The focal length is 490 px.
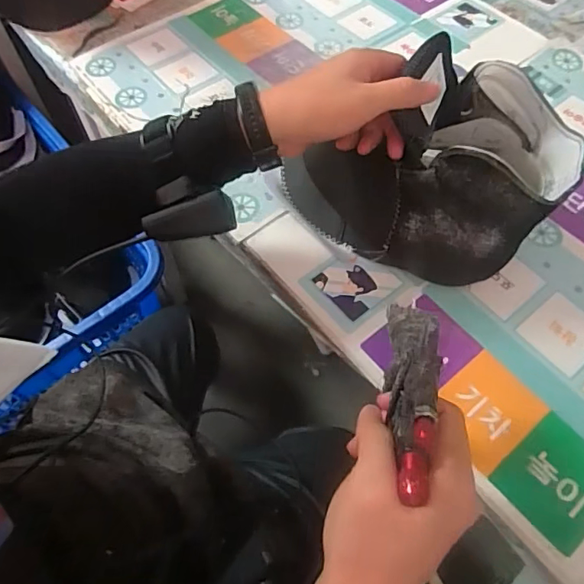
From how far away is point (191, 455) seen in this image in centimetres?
58.8

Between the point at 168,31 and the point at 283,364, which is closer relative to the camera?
the point at 168,31

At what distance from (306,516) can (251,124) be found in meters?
0.49

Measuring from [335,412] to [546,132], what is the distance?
827mm

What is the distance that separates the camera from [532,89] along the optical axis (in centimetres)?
42.8

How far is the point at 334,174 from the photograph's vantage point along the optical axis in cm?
46.3

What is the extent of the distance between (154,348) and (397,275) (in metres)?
0.46

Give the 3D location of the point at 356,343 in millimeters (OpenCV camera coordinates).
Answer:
(58, 46, 443)

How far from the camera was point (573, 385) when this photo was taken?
1.409 feet

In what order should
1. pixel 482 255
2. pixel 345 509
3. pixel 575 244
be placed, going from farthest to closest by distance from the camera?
pixel 575 244, pixel 482 255, pixel 345 509

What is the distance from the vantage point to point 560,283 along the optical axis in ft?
1.58

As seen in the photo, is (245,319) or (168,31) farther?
(245,319)

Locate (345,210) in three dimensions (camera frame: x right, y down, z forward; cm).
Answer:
(5.2, -8.0, 48.2)

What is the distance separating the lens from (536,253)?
0.50 m

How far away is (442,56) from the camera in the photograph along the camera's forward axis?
39.6cm

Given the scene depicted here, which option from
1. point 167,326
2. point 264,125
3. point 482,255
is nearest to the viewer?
point 264,125

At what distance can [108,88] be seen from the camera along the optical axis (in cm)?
63.3

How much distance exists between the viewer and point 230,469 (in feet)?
2.17

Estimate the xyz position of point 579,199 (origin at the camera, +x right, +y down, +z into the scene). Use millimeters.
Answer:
(312, -101, 535)

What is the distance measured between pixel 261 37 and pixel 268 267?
1.284 ft

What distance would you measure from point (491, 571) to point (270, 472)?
57.6 cm

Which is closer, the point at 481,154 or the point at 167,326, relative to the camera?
the point at 481,154

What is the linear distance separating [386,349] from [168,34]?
21.69 inches
